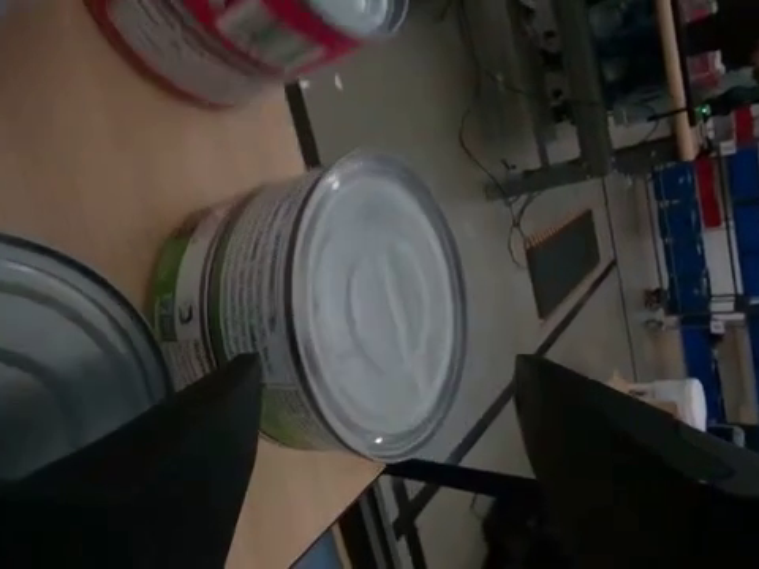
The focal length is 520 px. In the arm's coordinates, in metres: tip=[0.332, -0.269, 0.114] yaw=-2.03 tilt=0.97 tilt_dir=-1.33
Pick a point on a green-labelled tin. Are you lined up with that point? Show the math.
Green-labelled tin: pixel (336, 301)
Spot straight below the gripper: (337, 377)
Gap right in the picture ≈ -0.001 m
Gap up in the picture ≈ 0.018 m
Picture right, in the arm's axes = (cos(yaw), sin(yaw)) = (cos(-2.03), sin(-2.03)) = (-0.443, -0.896)
Picture up, in the arm's axes = (-sin(yaw), cos(yaw)) = (0.896, -0.443)
Move = gap right × picture right + gap up × picture up = -0.001 × (-0.443, -0.896) + 0.018 × (0.896, -0.443) = (0.017, -0.007) m
Target = tip + move = (0.332, -0.269) + (0.017, -0.007) = (0.349, -0.276) m
Distance to move = √(0.017² + (-0.007)²) = 0.018 m
Lined up (within 0.02 m)? 0.018 < 0.02, so yes
